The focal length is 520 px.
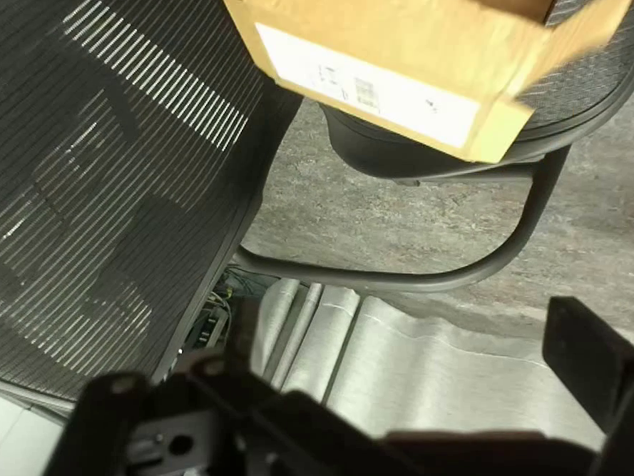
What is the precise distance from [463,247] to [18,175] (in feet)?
4.218

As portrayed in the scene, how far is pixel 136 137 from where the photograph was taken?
23.13 inches

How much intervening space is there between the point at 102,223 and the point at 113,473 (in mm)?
555

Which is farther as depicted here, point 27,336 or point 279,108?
point 279,108

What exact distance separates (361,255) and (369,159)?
3.686 ft

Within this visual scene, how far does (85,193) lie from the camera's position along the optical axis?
57.0 centimetres

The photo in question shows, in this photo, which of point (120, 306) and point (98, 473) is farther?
point (120, 306)

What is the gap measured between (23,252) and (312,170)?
1.085 meters

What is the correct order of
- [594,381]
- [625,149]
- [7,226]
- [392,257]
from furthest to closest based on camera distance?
[392,257] > [625,149] > [7,226] > [594,381]

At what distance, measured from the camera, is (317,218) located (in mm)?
1781

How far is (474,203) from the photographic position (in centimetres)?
139.7

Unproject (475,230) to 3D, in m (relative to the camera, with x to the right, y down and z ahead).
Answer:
(0.443, -0.020, 1.483)

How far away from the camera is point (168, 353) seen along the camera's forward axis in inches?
27.60

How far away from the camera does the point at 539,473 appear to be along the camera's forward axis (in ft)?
0.286

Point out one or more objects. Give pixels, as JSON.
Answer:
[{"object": "box", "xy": [413, 31]}]

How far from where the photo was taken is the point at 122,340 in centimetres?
65.5

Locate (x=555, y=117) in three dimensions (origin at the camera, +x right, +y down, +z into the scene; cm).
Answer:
(27.1, -13.7, 60.5)

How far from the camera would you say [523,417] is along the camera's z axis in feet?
5.583
